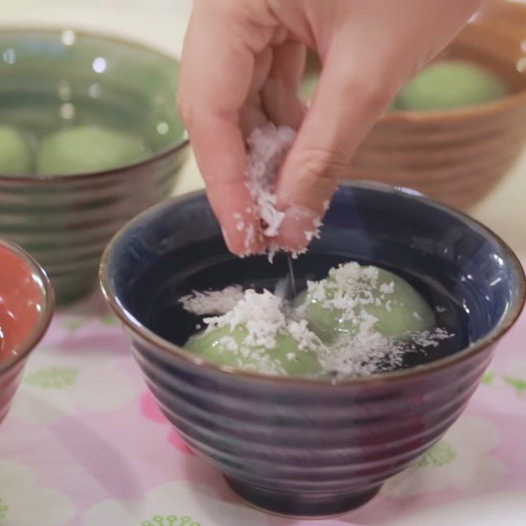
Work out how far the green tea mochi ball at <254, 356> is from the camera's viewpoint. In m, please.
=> 0.334 m
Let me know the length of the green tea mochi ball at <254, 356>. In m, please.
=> 0.036 m
